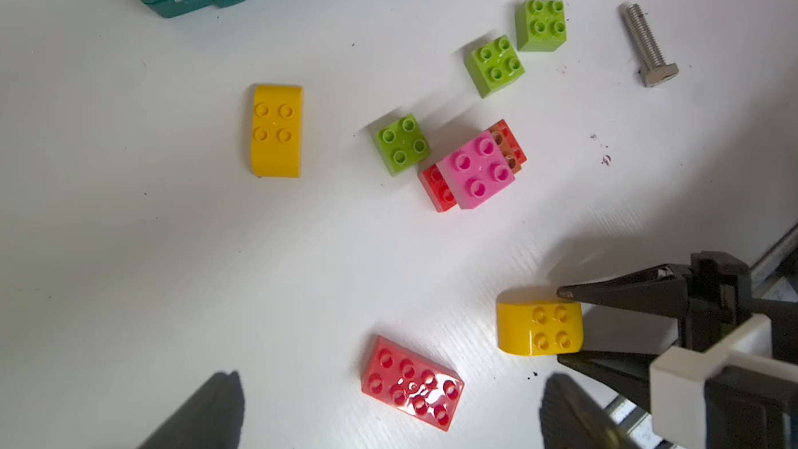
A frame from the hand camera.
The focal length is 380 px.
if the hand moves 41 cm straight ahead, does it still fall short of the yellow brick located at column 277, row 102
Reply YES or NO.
NO
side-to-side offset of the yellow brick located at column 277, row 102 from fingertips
left: 8.0 cm
